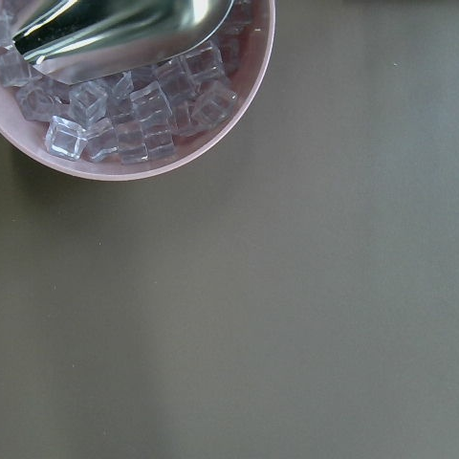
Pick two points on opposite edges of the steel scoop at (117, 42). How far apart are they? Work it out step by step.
Actual span: about 12.1 cm
Endpoints: (14, 42), (202, 42)
Apparent span = 202 - 14 = 188 px
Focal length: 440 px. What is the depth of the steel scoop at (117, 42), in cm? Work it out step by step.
Distance from the camera = focal length * actual span / apparent span = 440 * 12.1 / 188 = 28.3 cm
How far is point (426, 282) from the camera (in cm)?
36.7
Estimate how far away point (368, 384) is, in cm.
37.3
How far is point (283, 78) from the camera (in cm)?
36.1
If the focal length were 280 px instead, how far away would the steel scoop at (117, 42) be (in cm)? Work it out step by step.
Distance from the camera = focal length * actual span / apparent span = 280 * 12.1 / 188 = 18.0 cm
